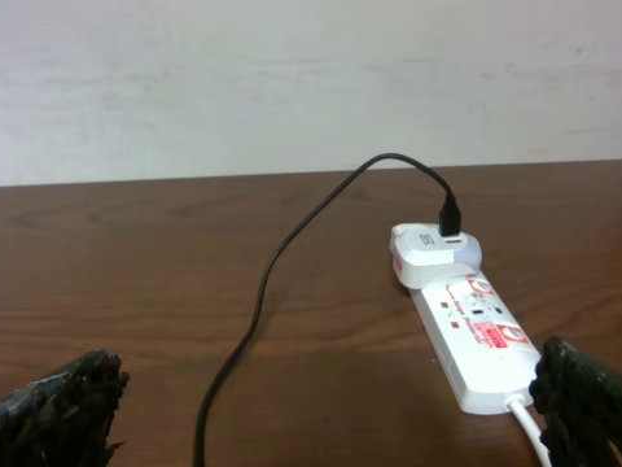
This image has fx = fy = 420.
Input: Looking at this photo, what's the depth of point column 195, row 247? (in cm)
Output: Point column 195, row 247 sits about 45.0 cm away.
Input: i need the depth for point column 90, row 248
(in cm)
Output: It's roughly 45.3 cm from the lens.
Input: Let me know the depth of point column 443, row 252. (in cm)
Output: About 34.8 cm from the camera.
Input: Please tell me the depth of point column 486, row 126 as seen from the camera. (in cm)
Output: Somewhere near 60.5 cm.
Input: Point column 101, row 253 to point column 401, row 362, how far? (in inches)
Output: I get 12.8 in.
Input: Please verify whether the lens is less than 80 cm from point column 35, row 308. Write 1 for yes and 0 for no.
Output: 1
